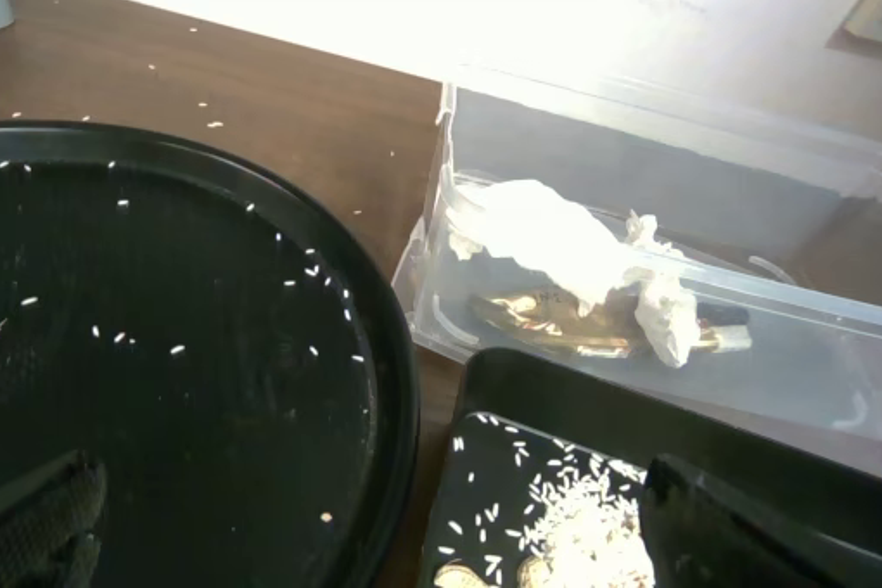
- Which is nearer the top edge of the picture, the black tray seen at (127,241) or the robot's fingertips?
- the black tray seen at (127,241)
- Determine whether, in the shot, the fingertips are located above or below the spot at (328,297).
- below
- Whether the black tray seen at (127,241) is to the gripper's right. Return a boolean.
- false
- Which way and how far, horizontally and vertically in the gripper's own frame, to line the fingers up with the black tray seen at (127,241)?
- left: 5.6 inches, down: 1.8 inches
